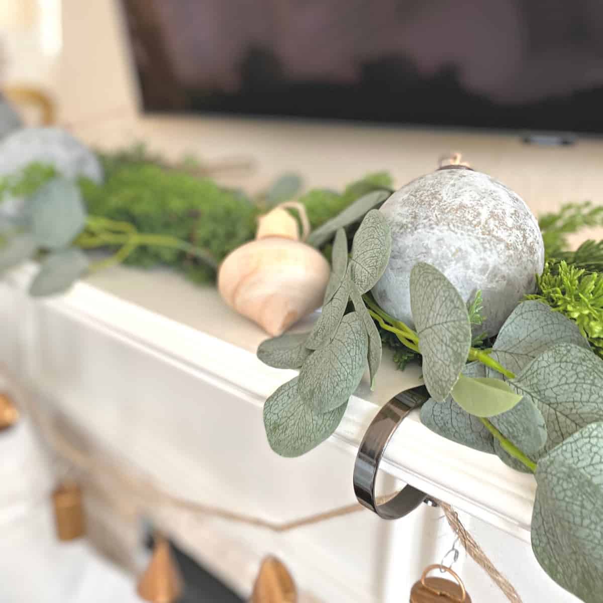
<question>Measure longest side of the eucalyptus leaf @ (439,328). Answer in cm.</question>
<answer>6.6 cm</answer>
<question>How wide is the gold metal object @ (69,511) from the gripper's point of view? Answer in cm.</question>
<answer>3.3 cm</answer>
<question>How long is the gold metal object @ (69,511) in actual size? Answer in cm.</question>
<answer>6.6 cm</answer>
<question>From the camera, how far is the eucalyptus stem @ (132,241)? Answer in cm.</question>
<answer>77.1 cm</answer>
